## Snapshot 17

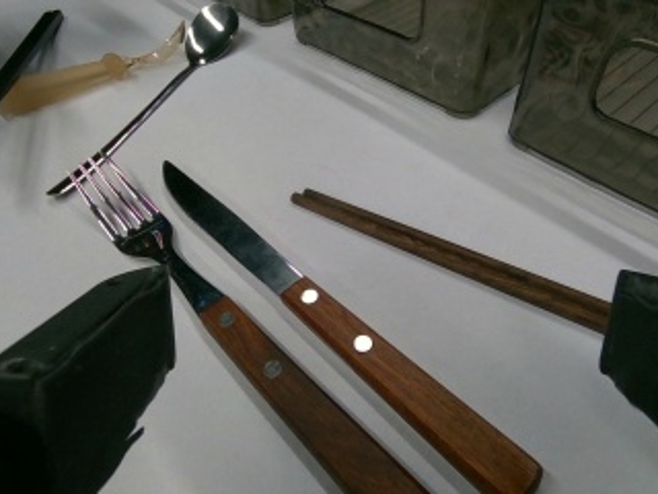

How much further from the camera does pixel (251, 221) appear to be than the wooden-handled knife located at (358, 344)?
about 5.3 centimeters
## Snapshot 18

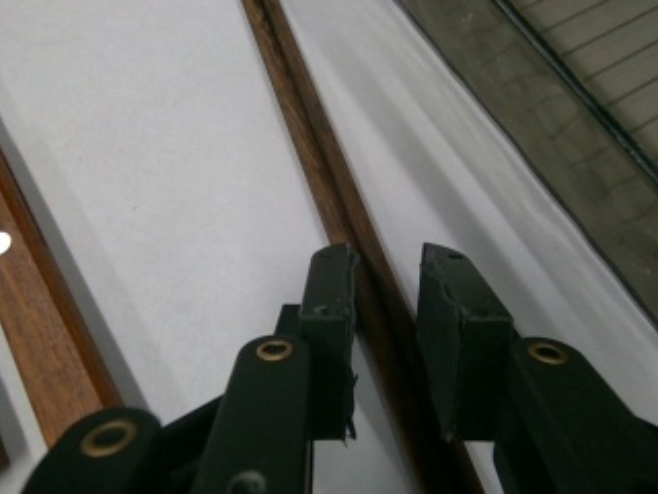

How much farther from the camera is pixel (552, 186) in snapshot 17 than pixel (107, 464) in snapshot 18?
14.3 centimeters
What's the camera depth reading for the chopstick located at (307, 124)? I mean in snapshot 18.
about 12.7 centimeters
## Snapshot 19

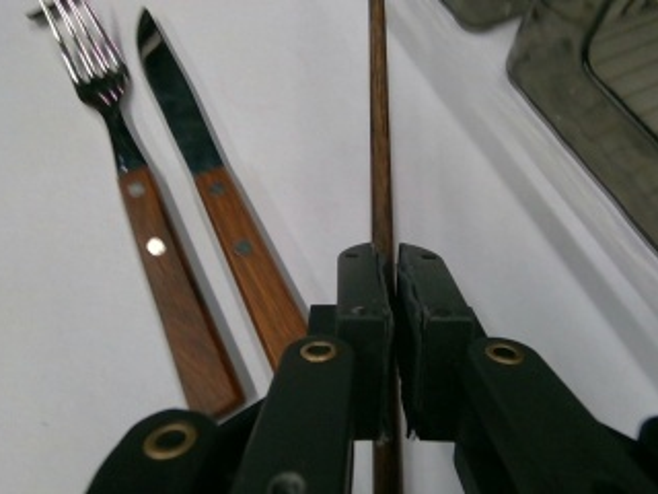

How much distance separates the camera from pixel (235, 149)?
about 18.1 centimeters
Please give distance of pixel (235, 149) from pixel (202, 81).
about 4.2 centimeters
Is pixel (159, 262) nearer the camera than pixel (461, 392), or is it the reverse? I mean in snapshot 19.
pixel (461, 392)
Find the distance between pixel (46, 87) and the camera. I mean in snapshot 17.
about 27.5 centimeters
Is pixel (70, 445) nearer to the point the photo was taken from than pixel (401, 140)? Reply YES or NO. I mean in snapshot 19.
YES
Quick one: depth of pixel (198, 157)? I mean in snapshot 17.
about 23.2 centimeters
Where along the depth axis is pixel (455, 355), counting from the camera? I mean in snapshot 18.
about 7.0 centimeters
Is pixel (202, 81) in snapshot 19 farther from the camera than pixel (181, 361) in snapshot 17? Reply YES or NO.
YES
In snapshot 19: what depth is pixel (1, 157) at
about 18.6 centimeters
